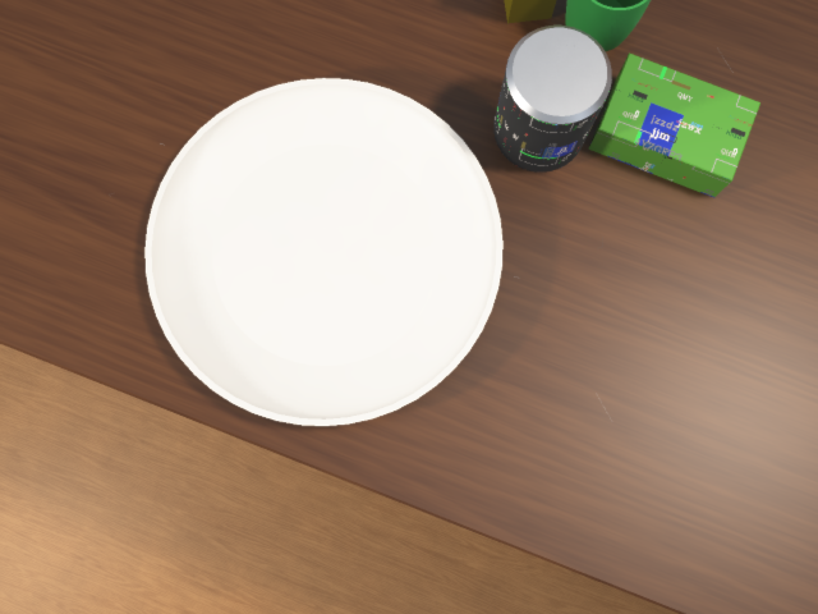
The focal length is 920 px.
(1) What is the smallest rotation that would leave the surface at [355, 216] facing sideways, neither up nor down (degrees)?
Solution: Approx. 90 deg
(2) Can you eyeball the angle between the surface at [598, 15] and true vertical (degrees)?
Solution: Approx. 1 deg
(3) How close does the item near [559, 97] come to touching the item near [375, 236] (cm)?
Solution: Approx. 2.5 cm
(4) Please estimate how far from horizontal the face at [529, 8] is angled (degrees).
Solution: Approx. 90 deg
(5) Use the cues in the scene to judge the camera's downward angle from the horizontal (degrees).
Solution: Approx. 79 deg
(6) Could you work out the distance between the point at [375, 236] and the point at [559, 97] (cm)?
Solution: Approx. 18.3 cm
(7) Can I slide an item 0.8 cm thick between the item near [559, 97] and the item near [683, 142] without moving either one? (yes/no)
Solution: No
